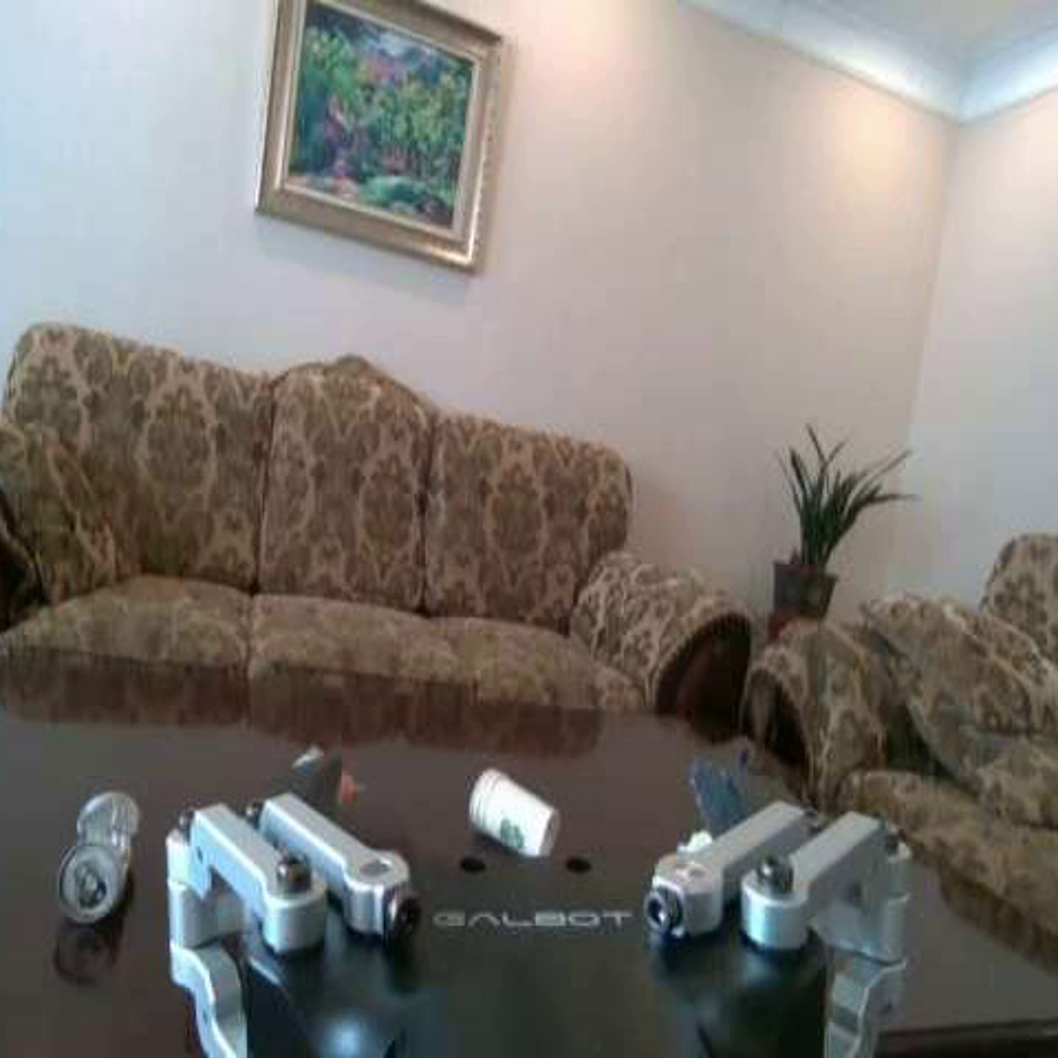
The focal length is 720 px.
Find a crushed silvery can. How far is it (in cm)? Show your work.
Position in the image: (95, 869)
Opposite edges: (69, 852), (129, 863)
Apparent size = sqrt((129 - 69)^2 + (863 - 852)^2) = 61 px
Physical size: about 5.6 cm
Depth = focal length * physical size / apparent size = 720 * 5.6 / 61 = 66.1 cm
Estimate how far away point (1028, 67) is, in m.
3.013
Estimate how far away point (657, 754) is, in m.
1.408
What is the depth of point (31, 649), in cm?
155.6
